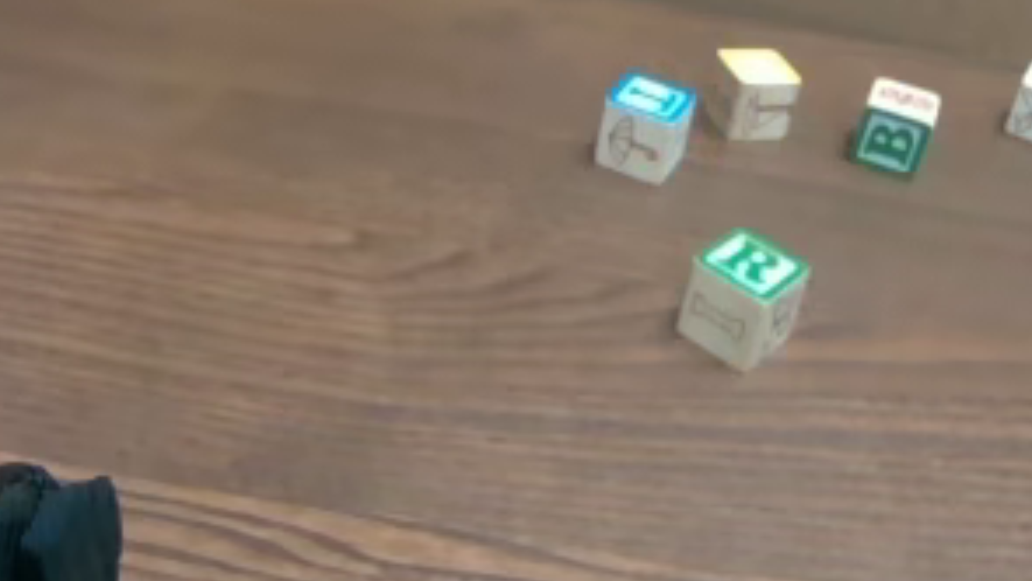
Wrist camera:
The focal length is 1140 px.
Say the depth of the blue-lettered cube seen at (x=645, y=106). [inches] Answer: 17.7
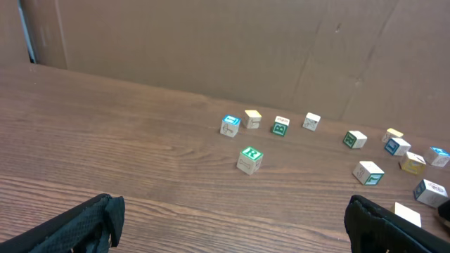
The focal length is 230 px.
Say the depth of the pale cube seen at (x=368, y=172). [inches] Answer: 15.4
